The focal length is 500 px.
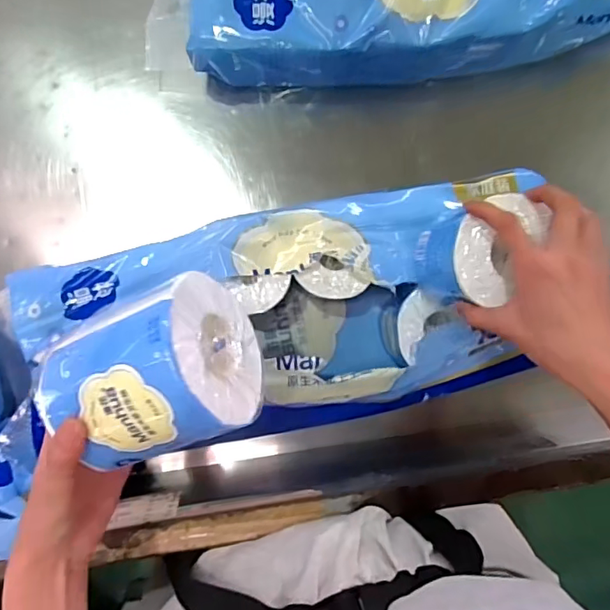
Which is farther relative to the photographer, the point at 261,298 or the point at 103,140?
the point at 103,140

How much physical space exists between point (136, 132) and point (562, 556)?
54.10 inches

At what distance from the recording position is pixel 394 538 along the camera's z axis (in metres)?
0.447

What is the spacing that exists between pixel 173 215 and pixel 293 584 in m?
0.433

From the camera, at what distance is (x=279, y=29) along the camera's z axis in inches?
20.90

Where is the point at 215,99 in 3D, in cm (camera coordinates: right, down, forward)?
(-12.0, -27.3, 64.0)

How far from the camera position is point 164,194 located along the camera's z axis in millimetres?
638

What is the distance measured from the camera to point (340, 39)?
0.536 meters

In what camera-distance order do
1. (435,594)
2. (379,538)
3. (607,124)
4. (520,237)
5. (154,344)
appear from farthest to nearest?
(607,124) → (379,538) → (520,237) → (435,594) → (154,344)

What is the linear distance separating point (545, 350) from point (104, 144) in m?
0.555

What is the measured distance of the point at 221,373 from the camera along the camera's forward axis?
1.049 feet

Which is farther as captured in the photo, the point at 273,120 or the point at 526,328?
the point at 273,120

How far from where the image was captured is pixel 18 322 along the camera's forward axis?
0.526 meters

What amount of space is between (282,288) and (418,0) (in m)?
0.348

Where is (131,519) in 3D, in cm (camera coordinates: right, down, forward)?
(-17.2, 20.7, 50.9)

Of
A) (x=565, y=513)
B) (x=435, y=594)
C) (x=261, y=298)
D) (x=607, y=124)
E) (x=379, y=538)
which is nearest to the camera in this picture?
(x=435, y=594)

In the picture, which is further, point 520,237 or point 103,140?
point 103,140

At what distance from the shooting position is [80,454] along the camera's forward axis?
312mm

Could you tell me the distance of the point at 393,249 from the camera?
21.38 inches

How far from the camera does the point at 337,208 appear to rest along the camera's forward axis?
1.781ft

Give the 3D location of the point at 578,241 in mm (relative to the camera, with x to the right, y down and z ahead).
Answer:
(209, -51, 390)

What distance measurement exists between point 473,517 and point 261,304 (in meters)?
0.283

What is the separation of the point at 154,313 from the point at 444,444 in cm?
76.1
